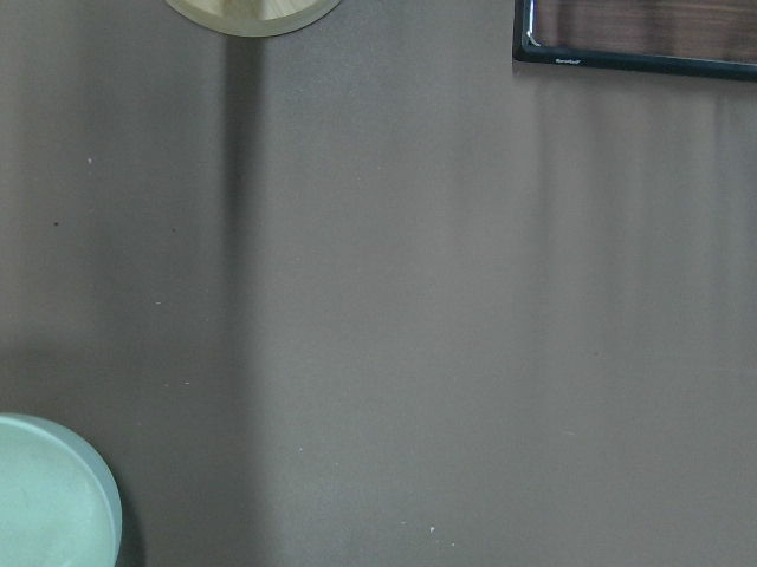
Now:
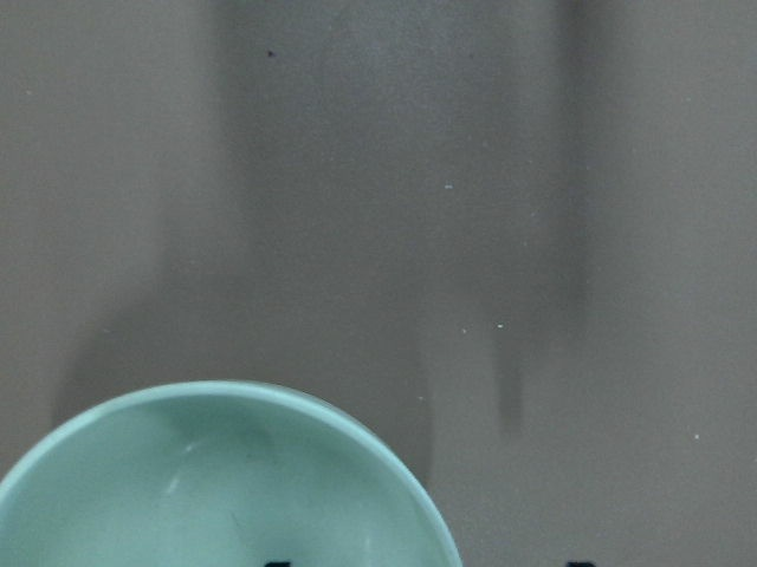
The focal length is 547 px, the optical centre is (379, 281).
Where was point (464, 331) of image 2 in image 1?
[165, 384]
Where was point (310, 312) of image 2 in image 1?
[74, 370]
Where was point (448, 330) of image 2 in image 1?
[156, 383]
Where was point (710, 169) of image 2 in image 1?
[310, 296]
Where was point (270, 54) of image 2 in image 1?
[55, 223]
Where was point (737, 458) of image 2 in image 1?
[325, 460]
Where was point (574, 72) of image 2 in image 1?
[232, 239]
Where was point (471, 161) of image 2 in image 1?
[172, 287]
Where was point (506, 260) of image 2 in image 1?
[191, 344]
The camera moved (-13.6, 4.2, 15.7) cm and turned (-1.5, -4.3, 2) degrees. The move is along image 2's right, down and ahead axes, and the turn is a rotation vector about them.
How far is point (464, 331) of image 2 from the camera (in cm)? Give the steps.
Same point in image 1: (165, 384)
Lens distortion: small
Corrected for the turn = (165, 384) rotated by (1.5, 4.3, -2) degrees = (215, 373)
Parallax in x = 215 - 464 = -249 px
Pixels from centre = 215 - 379 = -164 px
Depth = (focal length * move right - pixels from centre * move ahead) / parallax = (547 * (-13.6) - (-164) * 15.7) / (-249) = (-7439.2 - (-2574.8)) / (-249) = -4864.4 / (-249) = 19.5 cm
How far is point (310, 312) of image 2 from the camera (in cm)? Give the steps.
Same point in image 1: (74, 370)
Lens distortion: small
Corrected for the turn = (74, 370) rotated by (1.5, 4.3, -2) degrees = (130, 362)
Parallax in x = 130 - 310 = -180 px
Pixels from centre = 130 - 379 = -249 px
Depth = (focal length * move right - pixels from centre * move ahead) / parallax = (547 * (-13.6) - (-249) * 15.7) / (-180) = (-7439.2 - (-3909.3)) / (-180) = -3529.9 / (-180) = 19.6 cm
